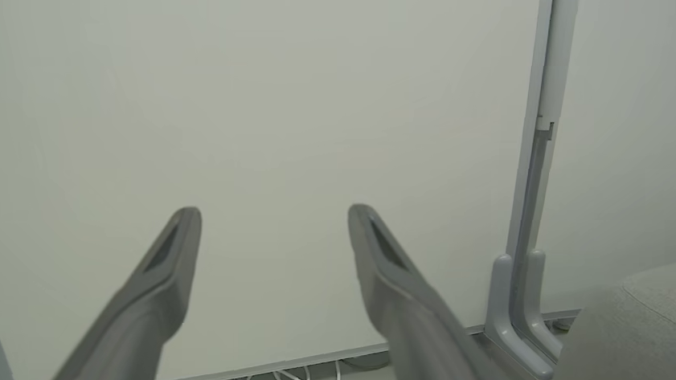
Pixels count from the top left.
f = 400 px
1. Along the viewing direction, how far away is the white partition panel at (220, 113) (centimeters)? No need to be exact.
approximately 58 centimeters
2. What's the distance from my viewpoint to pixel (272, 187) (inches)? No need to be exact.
approximately 25 inches
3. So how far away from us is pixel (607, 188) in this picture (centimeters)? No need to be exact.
approximately 87 centimeters
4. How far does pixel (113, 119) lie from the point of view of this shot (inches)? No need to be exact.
approximately 21 inches
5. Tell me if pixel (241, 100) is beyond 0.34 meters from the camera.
yep
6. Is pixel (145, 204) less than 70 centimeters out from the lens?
yep
